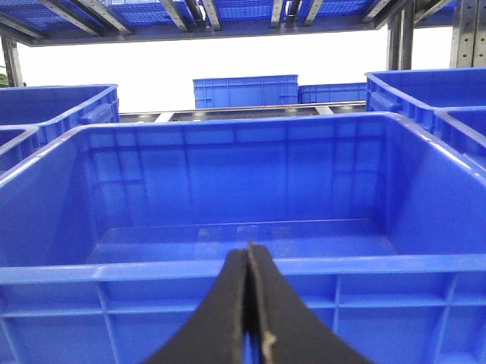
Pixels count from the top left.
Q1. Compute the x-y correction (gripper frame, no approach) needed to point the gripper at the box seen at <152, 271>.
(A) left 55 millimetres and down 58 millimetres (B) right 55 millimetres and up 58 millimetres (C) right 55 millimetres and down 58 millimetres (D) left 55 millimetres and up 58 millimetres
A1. A

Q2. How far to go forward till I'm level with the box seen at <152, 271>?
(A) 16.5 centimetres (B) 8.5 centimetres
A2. B

